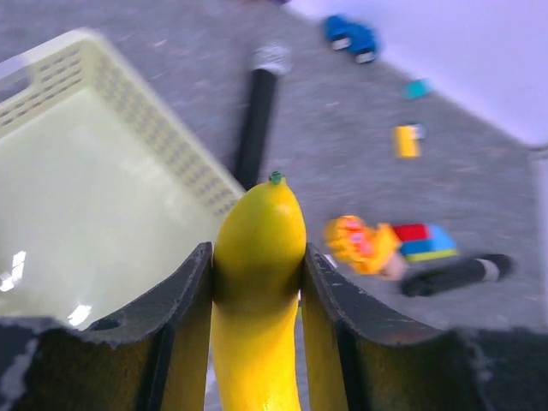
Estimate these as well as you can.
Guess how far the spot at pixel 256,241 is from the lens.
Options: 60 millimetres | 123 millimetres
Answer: 123 millimetres
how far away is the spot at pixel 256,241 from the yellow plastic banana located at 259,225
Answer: 6 millimetres.
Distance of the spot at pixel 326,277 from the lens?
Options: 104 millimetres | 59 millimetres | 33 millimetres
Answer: 104 millimetres
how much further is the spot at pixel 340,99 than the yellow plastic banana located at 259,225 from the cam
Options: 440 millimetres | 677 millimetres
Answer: 440 millimetres
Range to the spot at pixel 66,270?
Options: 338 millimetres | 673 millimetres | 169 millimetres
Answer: 338 millimetres
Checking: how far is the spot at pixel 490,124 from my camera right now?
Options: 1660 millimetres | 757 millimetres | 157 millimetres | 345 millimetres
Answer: 757 millimetres
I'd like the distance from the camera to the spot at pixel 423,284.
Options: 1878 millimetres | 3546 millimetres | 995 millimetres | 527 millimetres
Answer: 527 millimetres
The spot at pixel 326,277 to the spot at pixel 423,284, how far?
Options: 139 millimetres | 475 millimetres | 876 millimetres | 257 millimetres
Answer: 475 millimetres
